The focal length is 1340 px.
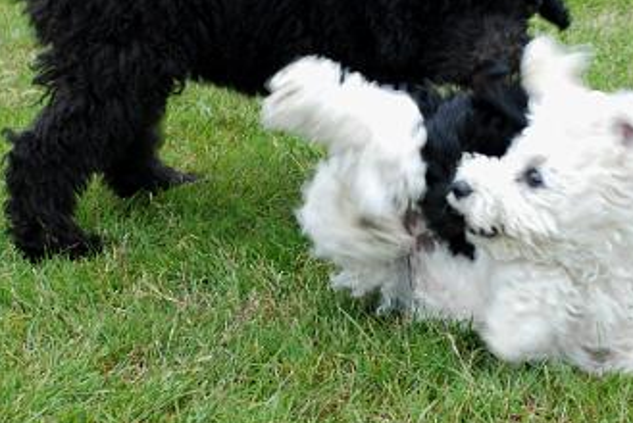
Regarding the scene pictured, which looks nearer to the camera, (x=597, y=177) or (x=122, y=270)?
(x=597, y=177)

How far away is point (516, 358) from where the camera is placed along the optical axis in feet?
8.99

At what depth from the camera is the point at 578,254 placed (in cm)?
266

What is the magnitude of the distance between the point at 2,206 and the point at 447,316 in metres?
1.48

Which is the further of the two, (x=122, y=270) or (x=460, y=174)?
(x=122, y=270)

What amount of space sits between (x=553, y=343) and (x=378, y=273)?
1.60ft

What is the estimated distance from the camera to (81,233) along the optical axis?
360cm

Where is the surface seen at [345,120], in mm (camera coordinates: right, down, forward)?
(62, -195, 2846)

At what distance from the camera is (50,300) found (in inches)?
130

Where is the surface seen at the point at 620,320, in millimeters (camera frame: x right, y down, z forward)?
(632, 226, 2767)

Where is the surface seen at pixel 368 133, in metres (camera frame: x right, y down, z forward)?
(0.11, -0.17, 2.86)

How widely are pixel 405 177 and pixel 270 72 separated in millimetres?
884

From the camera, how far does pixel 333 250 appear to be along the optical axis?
304cm

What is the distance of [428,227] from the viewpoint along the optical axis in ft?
9.62

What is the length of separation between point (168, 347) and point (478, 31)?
3.73ft

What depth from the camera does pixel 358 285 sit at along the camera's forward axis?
3.15 metres

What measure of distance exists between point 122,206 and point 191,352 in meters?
1.02

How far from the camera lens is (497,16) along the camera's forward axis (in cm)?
349

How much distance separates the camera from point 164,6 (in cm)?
336

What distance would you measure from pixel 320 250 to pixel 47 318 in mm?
682
